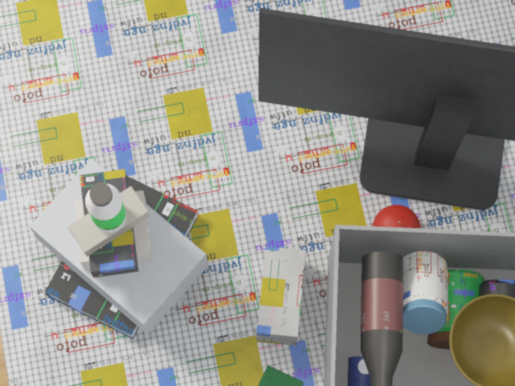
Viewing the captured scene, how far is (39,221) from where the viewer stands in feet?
7.023

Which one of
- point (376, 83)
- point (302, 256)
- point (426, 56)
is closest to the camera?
point (426, 56)

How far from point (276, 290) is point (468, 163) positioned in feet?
1.261

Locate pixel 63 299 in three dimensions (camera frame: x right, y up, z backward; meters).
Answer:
(-0.296, -0.163, -2.197)

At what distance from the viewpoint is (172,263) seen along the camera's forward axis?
2.124m

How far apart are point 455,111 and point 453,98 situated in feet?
0.063

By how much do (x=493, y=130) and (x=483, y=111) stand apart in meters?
0.082

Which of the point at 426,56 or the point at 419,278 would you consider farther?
the point at 419,278

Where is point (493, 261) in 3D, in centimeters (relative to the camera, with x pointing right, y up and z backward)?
(36.0, -10.5, -218.8)

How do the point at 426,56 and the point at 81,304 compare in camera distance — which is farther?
the point at 81,304

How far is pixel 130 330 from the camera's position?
7.165ft

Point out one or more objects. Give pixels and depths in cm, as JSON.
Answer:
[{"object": "box", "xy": [99, 238], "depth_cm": 201.0}, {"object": "jar", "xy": [425, 292], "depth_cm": 205.7}]

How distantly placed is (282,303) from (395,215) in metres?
0.223

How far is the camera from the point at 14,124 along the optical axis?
2.303 m

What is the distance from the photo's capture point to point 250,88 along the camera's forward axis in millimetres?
2320

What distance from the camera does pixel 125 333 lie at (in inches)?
86.76

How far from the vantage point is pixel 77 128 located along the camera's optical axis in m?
2.302

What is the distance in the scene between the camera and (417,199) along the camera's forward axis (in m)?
2.266
